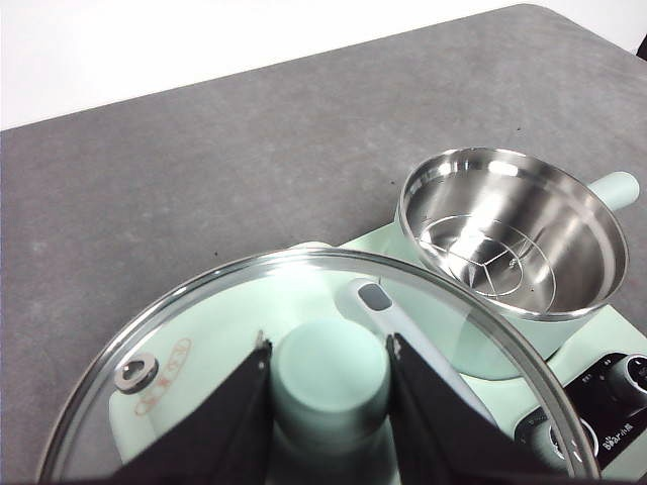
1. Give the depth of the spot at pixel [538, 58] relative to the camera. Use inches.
29.9
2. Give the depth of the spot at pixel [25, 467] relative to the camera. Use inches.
12.6
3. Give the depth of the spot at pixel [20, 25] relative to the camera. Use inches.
19.0
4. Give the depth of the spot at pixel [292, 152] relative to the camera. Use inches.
22.1
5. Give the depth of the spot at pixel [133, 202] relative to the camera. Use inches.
19.3
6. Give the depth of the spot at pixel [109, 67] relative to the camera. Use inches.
22.3
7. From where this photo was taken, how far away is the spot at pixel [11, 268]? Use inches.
16.7
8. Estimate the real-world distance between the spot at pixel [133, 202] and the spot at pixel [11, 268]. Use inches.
5.0
